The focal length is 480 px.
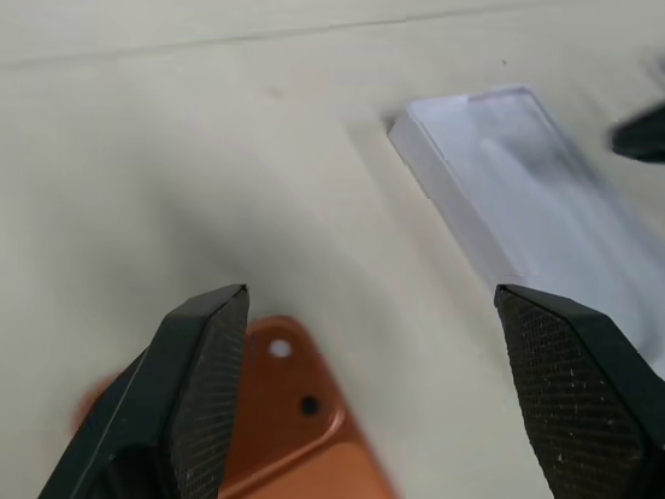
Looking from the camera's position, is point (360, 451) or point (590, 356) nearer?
point (590, 356)

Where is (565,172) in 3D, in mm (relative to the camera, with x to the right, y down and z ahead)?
(129, -42, 262)

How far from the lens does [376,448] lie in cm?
16.1

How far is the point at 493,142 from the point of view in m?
0.253

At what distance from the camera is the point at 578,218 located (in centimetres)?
24.5

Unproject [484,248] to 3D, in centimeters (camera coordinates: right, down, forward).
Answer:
(7.1, 0.0, 22.3)

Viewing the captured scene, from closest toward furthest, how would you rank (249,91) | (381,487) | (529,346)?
1. (529,346)
2. (381,487)
3. (249,91)

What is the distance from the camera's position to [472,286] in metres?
0.217

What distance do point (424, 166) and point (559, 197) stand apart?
2.95 inches

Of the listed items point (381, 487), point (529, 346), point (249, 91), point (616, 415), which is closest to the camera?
point (616, 415)

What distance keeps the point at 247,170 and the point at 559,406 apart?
164 mm

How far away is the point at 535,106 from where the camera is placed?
0.285m

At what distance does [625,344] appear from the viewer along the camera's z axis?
68 millimetres

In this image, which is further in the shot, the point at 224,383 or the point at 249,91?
the point at 249,91

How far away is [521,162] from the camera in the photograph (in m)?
0.253

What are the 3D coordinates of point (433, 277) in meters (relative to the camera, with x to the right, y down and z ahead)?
(0.045, 0.013, 0.213)

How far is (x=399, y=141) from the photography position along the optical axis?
24.7 centimetres

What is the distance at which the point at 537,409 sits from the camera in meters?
0.082

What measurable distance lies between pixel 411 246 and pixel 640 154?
0.324 feet

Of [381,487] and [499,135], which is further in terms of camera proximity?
[499,135]

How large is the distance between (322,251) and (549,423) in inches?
5.22

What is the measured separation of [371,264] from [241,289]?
4.43 inches

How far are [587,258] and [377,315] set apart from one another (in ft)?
0.380
